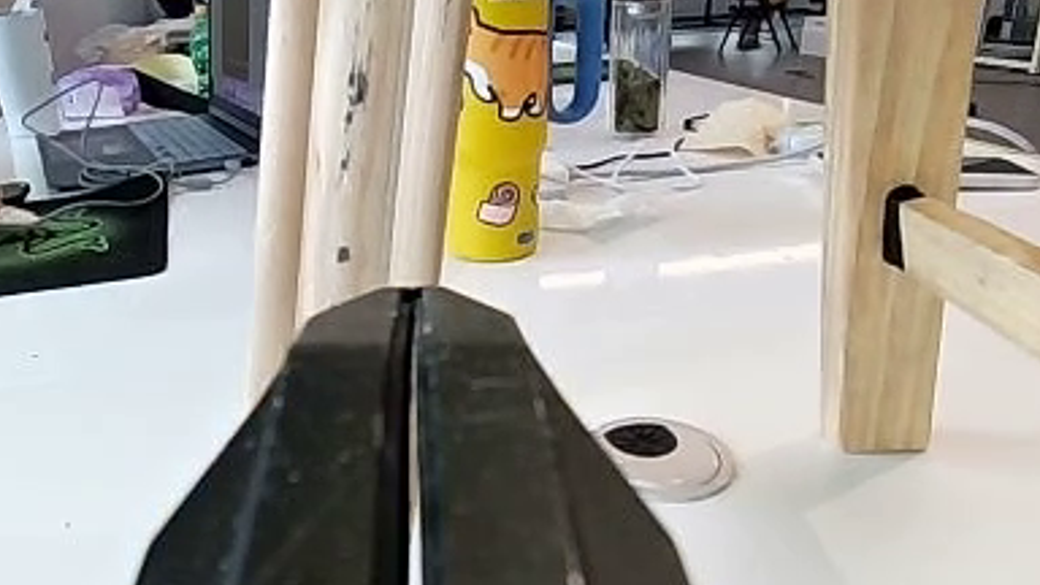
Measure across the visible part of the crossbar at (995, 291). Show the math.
Physical size ≈ 2.4 cm
Edges: (978, 319), (1025, 243)
Size in pixels = √((1025 − 978)² + (319 − 243)²) = 89 px
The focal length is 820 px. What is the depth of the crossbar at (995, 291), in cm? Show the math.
Distance = focal length × physical size / size in pixels = 820 × 2.4 / 89 = 22.1 cm
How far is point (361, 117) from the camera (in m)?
0.150
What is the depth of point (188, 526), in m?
0.063
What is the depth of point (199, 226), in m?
0.709
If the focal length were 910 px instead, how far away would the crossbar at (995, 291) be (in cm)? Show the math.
Distance = focal length × physical size / size in pixels = 910 × 2.4 / 89 = 24.5 cm
